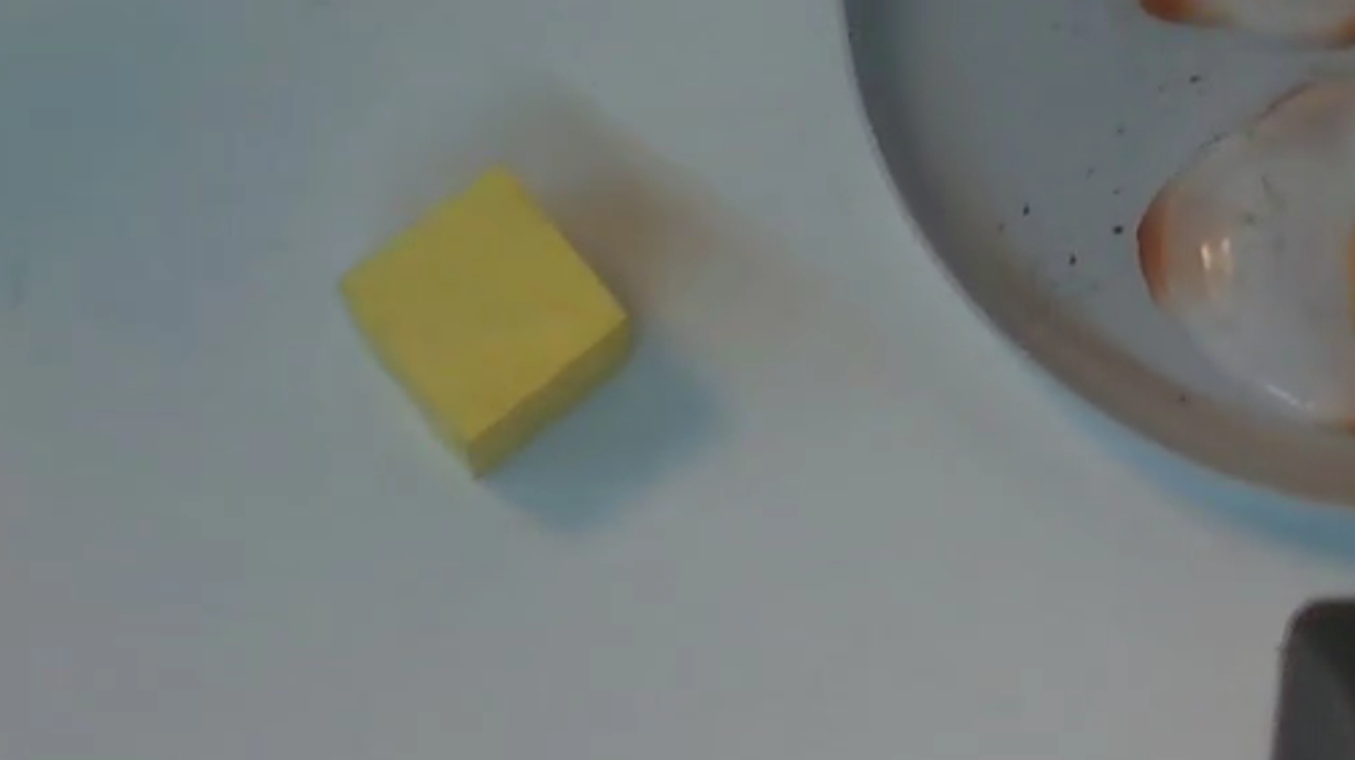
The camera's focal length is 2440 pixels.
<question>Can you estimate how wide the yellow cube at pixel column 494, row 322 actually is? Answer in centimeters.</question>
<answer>3.5 cm</answer>
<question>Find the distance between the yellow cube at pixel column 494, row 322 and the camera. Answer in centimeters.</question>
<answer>39.7 cm</answer>
